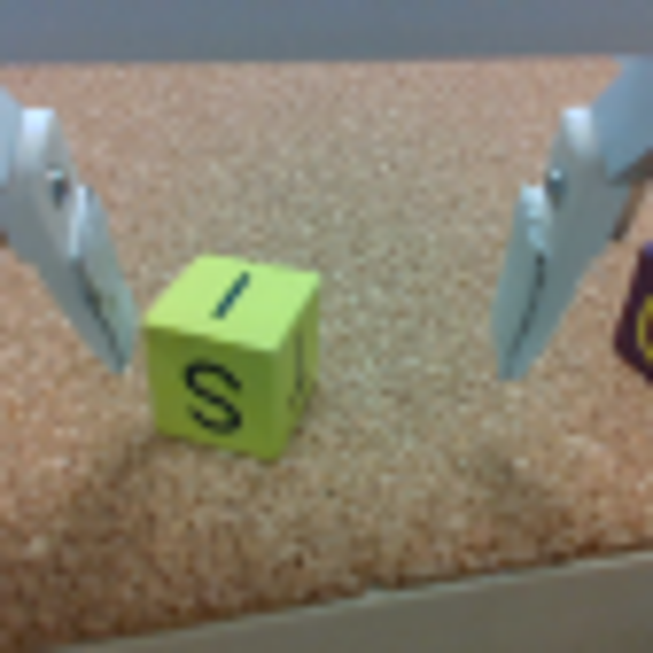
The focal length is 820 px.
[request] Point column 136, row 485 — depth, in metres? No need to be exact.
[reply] around 0.20 m
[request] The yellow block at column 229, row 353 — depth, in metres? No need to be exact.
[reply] around 0.19 m
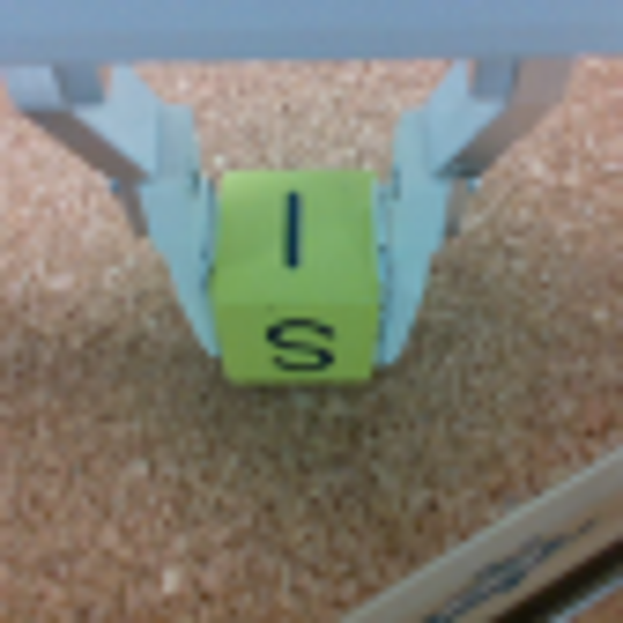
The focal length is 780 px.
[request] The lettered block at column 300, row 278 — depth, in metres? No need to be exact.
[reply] around 0.16 m
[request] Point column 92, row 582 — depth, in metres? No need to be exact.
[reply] around 0.16 m
